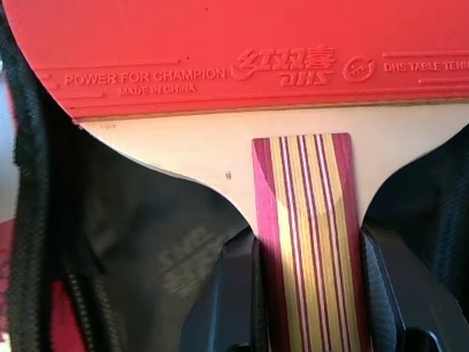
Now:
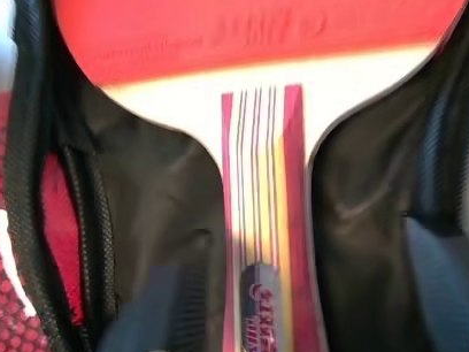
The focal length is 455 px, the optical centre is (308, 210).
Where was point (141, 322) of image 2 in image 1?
on the gripper
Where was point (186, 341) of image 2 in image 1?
on the gripper
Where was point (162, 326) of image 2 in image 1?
on the gripper
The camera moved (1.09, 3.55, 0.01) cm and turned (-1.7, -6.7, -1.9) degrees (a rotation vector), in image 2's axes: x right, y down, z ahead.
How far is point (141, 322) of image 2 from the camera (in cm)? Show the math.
Same point in image 1: it moves with the camera, so can't triangulate
Depth ≈ 9.1 cm
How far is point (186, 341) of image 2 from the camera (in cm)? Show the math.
Same point in image 1: it moves with the camera, so can't triangulate
Depth ≈ 9.7 cm
